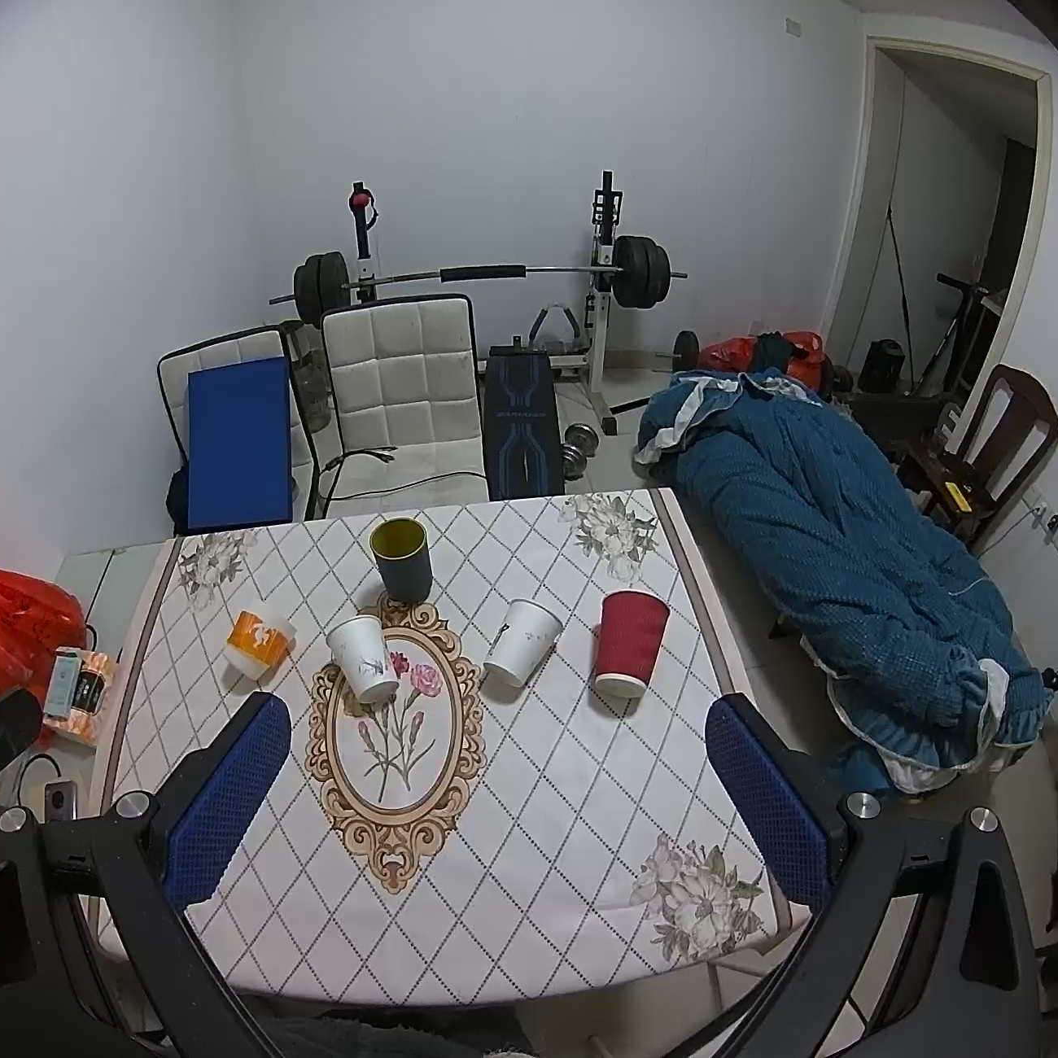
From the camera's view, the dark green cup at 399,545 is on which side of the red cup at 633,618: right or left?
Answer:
Left
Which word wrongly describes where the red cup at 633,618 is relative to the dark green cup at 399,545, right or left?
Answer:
Left
